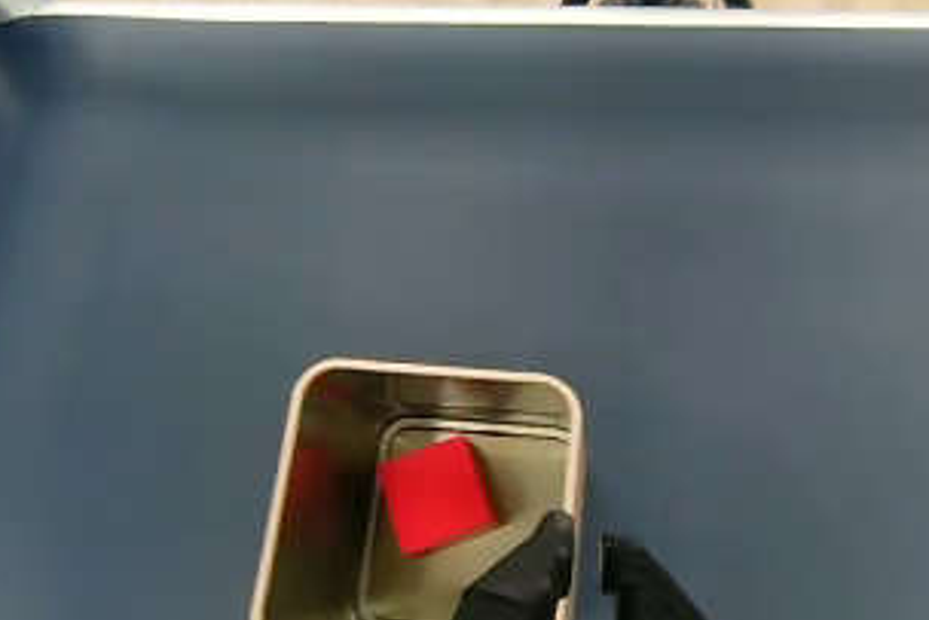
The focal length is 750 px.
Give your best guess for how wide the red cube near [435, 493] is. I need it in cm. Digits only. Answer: 3.5
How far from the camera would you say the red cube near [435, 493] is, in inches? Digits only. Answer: 10.0
